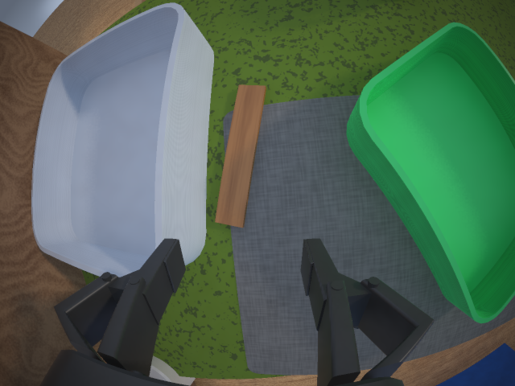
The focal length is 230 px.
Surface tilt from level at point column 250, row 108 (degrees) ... 0 deg
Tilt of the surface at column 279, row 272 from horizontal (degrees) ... 0 deg
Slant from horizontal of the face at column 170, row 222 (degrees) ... 90 deg
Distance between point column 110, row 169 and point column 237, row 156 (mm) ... 174 mm
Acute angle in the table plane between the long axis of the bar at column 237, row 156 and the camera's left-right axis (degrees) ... 81 deg
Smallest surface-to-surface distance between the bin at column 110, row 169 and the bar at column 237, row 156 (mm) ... 12 mm
